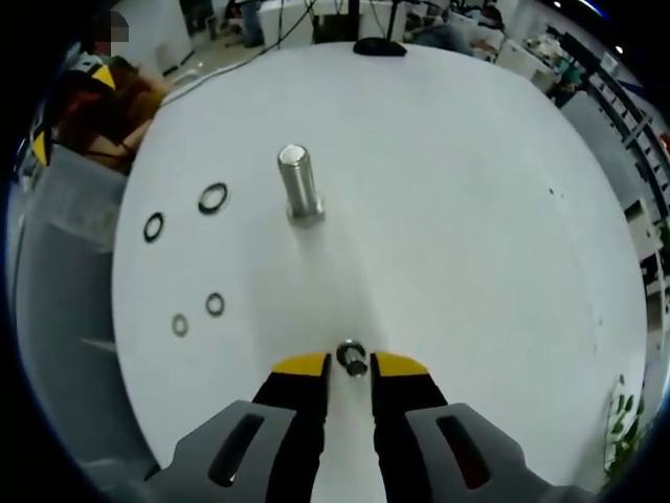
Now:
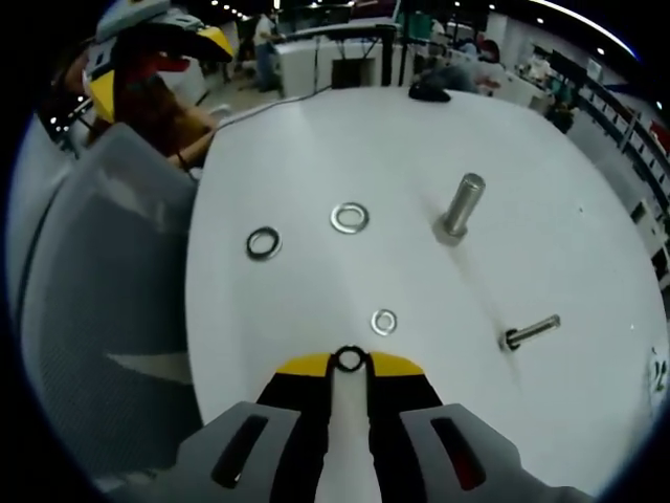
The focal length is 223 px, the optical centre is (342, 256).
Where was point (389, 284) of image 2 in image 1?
[232, 266]
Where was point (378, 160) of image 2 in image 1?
[270, 130]
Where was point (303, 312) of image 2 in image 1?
[171, 288]
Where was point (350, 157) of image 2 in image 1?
[245, 130]
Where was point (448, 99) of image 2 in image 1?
[403, 53]
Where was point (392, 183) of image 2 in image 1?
[271, 155]
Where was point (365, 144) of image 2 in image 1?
[268, 111]
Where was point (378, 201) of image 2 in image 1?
[249, 178]
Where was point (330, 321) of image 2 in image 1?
[185, 296]
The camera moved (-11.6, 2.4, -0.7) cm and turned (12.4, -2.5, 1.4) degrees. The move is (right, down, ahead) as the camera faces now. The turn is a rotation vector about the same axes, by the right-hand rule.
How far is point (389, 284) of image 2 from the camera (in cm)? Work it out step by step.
Same point in image 1: (232, 266)
Lens distortion: too large to triangulate
Estimated depth ~ 16.6 cm
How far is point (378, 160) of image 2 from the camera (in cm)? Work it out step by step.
Same point in image 1: (270, 130)
Lens distortion: too large to triangulate
Estimated depth ~ 24.6 cm
